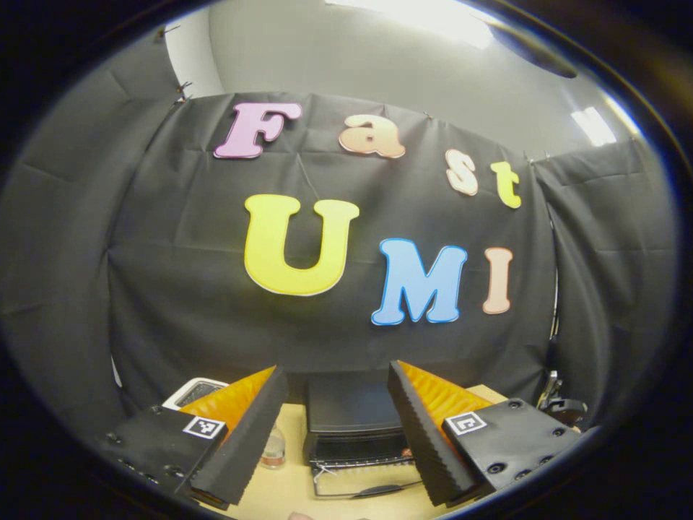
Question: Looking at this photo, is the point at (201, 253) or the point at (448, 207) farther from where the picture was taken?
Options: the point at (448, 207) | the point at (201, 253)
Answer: the point at (448, 207)

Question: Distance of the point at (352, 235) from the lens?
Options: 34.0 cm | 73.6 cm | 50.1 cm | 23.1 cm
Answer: 73.6 cm

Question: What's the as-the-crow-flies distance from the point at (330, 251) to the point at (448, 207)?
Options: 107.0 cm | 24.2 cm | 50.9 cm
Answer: 50.9 cm

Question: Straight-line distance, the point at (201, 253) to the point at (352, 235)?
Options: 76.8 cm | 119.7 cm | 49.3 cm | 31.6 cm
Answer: 49.3 cm

